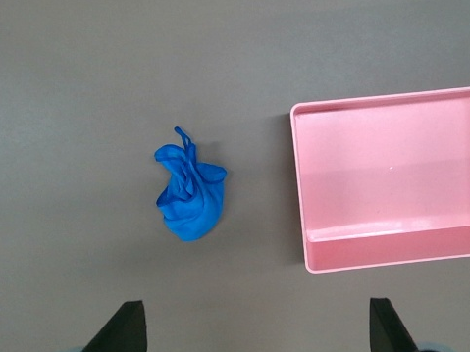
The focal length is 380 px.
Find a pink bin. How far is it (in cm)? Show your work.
Location: (412, 176)
Endpoints: (407, 95), (423, 259)
Apparent span = √((423 − 407)² + (259 − 95)²) = 165 px
Real span ≈ 25.3 cm
Depth = focal length × real span ÷ apparent span = 380 × 25.3 ÷ 165 = 58.3 cm
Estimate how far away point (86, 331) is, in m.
0.657
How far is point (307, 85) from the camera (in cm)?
59.9
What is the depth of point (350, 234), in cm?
63.9
